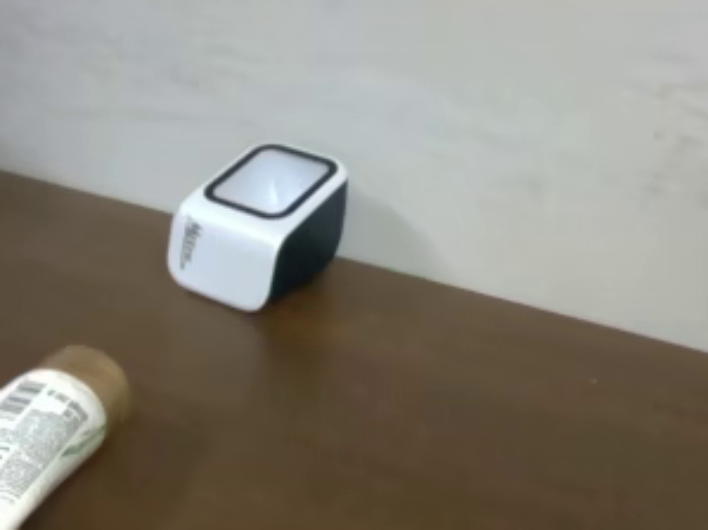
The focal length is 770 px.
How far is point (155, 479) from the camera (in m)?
0.378
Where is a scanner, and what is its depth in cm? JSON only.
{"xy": [261, 225], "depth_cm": 53.0}
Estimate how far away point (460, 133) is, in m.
0.598
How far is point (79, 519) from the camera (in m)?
0.346
